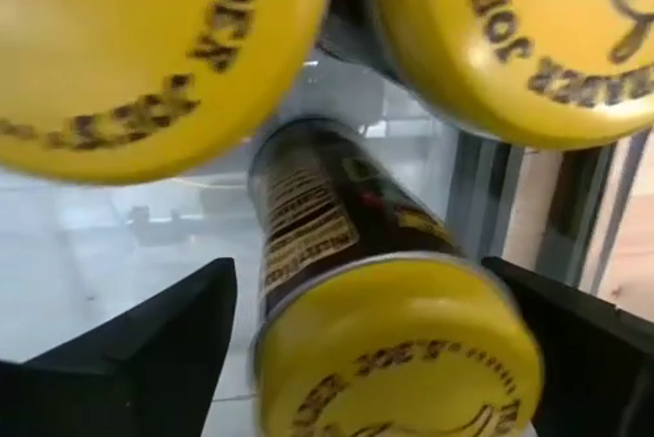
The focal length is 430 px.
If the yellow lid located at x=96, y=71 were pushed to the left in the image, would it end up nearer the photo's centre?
No.
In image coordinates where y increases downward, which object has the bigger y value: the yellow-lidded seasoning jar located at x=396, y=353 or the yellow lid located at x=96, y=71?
The yellow-lidded seasoning jar.
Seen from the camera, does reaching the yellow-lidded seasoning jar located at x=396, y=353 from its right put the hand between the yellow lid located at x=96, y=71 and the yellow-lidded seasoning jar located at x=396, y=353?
No.
